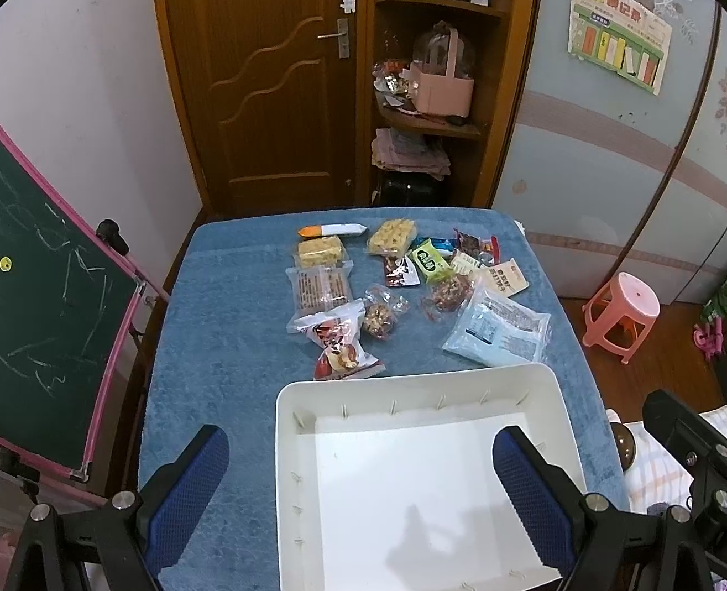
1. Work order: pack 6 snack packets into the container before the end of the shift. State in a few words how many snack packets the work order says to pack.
6 snack packets
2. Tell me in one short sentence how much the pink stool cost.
The photo can't show what the stool cost.
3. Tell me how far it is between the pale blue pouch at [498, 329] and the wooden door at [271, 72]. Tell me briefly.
About 143.3 cm.
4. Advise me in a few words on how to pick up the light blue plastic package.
Grip it gently, without tearing the plastic.
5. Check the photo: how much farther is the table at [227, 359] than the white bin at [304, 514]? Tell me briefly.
Looks like 12.8 cm.
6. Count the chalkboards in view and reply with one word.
One
